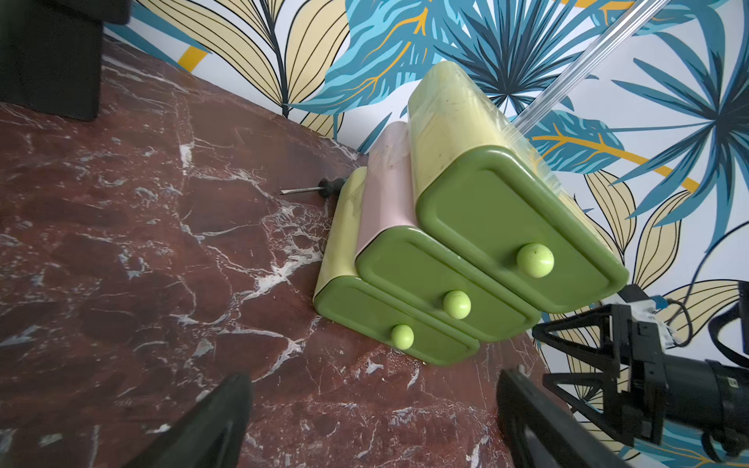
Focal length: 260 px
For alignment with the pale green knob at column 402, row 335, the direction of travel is right.
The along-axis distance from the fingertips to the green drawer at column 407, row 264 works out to 11.7cm.
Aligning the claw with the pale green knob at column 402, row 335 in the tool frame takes 2.8cm to the right and 11.3cm down.
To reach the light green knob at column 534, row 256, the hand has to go right.
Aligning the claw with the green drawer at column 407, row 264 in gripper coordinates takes 2.7cm to the right and 3.0cm down.
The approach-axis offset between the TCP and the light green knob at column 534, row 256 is 9.3cm.
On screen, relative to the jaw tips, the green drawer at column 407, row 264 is higher.
